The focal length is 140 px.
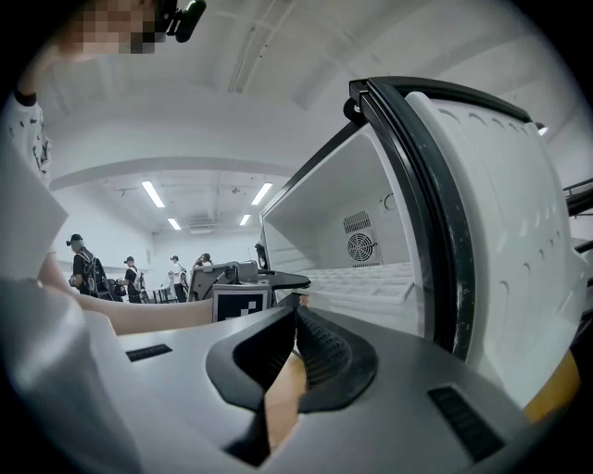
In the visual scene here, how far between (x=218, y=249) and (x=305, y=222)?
481.6cm

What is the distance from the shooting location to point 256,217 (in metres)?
4.88

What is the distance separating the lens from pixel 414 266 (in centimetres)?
11.0

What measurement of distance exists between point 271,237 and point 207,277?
254mm

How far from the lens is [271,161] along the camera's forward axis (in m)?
1.49

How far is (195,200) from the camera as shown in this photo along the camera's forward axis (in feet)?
11.02

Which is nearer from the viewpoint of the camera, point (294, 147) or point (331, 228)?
point (331, 228)

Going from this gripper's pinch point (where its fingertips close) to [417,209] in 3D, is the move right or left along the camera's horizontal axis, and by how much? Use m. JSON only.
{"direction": "right", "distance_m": 0.096}

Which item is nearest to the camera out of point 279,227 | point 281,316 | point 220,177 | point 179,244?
point 281,316

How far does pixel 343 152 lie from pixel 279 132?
1.96 metres

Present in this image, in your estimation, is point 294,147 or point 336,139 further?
point 294,147

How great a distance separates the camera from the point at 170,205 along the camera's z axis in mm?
3145

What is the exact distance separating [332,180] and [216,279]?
26.0 cm

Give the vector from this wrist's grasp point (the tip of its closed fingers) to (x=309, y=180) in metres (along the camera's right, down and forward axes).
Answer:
(0.029, -0.158, 0.142)

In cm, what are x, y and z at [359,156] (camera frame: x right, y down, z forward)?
(9.7, -12.3, 18.9)

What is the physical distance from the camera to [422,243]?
87 millimetres

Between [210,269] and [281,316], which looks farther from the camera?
[210,269]

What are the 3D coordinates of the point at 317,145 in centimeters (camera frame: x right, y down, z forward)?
(32.2, -145.8, 201.1)

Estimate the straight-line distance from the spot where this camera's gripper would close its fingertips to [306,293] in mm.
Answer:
117

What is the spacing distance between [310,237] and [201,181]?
358.9 centimetres

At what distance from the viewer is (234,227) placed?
4892 mm

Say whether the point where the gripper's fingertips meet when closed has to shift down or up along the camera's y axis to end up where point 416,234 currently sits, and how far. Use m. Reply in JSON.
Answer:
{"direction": "up", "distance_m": 0.054}

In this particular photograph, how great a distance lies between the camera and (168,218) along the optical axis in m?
3.43

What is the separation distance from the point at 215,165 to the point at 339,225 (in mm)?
1444

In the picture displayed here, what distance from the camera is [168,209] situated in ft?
10.55

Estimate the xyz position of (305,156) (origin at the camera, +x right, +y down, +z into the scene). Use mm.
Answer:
(111, -1115, 1806)

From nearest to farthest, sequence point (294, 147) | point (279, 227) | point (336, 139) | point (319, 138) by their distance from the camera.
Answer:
point (336, 139), point (279, 227), point (294, 147), point (319, 138)
